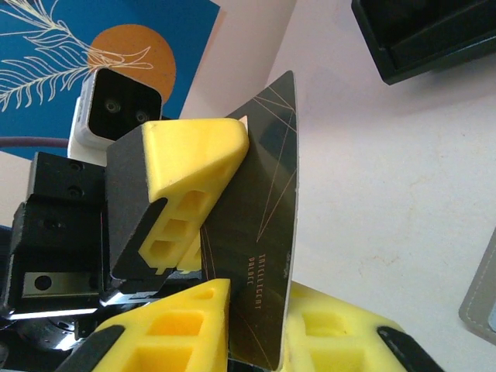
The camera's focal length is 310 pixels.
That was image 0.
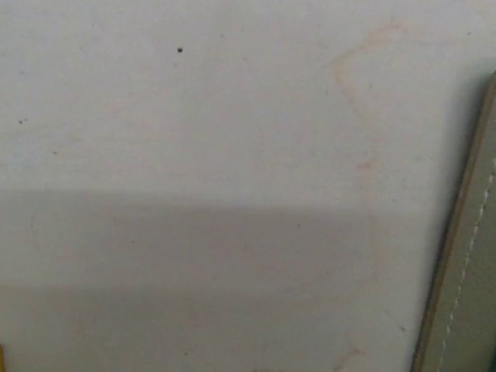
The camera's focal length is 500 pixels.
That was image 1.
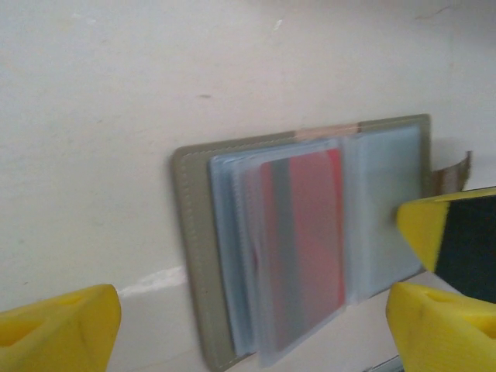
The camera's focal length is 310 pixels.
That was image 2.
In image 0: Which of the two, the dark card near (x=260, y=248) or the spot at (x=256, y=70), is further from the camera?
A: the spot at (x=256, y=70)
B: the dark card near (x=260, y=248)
A: the spot at (x=256, y=70)
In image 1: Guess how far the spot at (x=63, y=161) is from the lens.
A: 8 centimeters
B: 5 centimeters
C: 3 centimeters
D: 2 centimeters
A: 8 centimeters
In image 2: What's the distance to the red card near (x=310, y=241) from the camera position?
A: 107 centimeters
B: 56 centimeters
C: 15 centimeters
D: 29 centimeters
C: 15 centimeters
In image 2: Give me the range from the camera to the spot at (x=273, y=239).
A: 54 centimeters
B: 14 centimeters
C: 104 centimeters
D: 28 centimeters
B: 14 centimeters
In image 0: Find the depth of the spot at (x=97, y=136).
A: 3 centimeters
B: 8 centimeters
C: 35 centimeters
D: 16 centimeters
D: 16 centimeters
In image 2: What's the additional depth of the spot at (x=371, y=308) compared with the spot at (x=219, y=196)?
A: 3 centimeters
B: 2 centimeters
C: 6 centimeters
C: 6 centimeters
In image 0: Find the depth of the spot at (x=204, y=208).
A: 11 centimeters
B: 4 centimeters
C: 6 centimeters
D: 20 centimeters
A: 11 centimeters
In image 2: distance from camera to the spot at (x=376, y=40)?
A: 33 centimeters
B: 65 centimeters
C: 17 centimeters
C: 17 centimeters
